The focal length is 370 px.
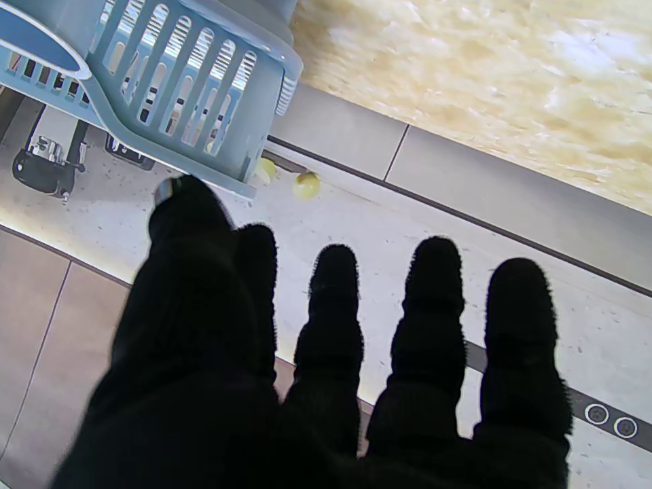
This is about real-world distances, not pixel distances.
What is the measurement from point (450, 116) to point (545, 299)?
16.44 inches

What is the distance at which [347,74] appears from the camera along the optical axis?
0.484 meters

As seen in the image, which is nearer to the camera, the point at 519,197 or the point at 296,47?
the point at 296,47

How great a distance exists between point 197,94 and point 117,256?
1.453ft

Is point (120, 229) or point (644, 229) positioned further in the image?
point (120, 229)

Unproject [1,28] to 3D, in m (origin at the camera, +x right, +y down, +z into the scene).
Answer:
(-0.240, -0.160, 0.278)

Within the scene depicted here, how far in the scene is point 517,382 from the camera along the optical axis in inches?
3.82

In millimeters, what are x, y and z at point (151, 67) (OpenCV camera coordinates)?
(-148, -150, 321)

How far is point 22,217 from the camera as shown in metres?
0.675

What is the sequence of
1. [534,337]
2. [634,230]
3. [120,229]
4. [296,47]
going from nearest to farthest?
[534,337] → [296,47] → [634,230] → [120,229]

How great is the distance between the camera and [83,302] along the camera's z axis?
674 mm

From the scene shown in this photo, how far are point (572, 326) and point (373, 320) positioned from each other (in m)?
0.296

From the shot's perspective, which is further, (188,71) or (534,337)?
(188,71)

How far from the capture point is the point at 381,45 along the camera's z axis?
14.89 inches

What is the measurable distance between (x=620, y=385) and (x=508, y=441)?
603mm

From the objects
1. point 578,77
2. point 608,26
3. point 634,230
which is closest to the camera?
point 608,26

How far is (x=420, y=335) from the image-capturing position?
0.111 meters

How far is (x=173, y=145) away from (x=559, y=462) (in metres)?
0.335

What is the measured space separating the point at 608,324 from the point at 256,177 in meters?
0.583

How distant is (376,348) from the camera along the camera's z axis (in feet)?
1.927

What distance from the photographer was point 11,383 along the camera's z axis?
71.3 centimetres

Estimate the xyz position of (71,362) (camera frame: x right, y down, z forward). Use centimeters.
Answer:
(-46.9, 21.8, 68.8)

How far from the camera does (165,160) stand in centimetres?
32.3
